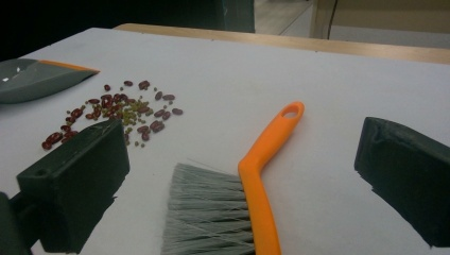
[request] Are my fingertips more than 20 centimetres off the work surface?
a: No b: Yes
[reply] a
